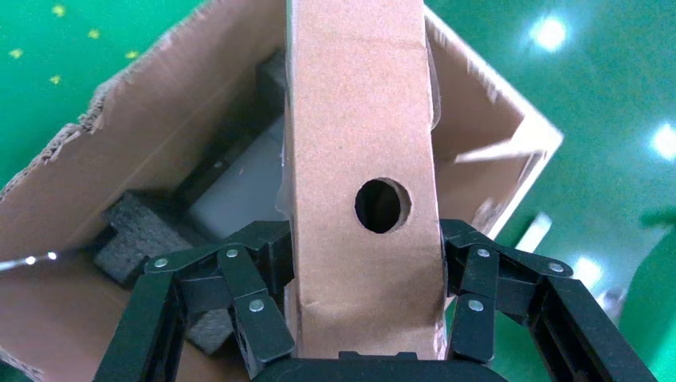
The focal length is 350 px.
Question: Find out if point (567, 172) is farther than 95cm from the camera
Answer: nope

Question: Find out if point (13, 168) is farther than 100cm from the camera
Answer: nope

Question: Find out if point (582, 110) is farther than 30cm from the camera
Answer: yep

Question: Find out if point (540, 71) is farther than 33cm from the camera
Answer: yep

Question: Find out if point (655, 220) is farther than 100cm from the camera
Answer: nope

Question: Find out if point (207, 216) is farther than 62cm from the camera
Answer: nope

